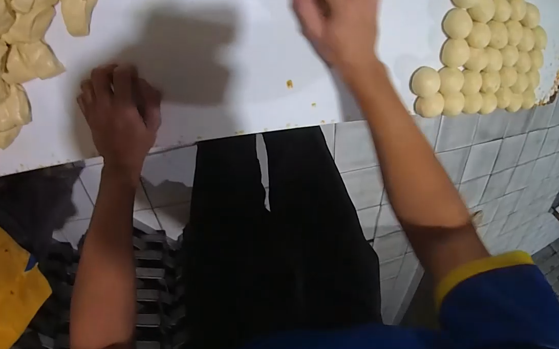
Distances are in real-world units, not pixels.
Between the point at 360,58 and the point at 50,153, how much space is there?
0.45m

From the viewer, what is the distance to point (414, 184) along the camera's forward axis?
348 millimetres

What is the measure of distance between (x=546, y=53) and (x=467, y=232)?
1.628 feet

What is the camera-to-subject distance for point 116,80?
327mm

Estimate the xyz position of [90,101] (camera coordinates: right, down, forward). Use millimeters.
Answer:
(-233, -85, 333)

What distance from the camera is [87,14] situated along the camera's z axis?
0.945ft

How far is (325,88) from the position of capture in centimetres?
43.2

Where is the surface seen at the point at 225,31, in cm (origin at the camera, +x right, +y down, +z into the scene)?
(-6.9, -17.5, 36.1)

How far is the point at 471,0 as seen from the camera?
1.173 feet

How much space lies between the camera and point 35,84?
13.44 inches

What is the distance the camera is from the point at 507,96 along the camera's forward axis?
1.556 ft

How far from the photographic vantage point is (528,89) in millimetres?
470

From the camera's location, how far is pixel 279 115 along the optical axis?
444 mm

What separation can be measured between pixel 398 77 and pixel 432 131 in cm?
129.0

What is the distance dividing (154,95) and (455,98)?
1.487ft

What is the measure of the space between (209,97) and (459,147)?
1.68 metres

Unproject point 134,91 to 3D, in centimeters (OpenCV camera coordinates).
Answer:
(-17.6, -9.6, 34.5)
